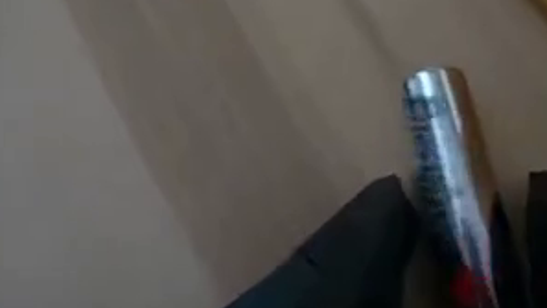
Camera distance of the silvery battery @ (455, 179)?
Around 9.2 cm.
Camera distance of the spot at pixel (164, 82)?
Around 11.3 cm.
Camera distance of the spot at pixel (387, 174)?
Around 10.4 cm.
Camera distance of the spot at pixel (483, 59)?
Around 10.6 cm.
Camera distance of the spot at pixel (168, 209)?
Around 10.8 cm.
Camera distance of the spot at pixel (118, 93)?
Around 11.4 cm.
Say the depth of the spot at pixel (87, 59).
Around 11.6 cm.
For this image, is the spot at pixel (378, 270) less than 3.9 cm away from the camera?
Nope.
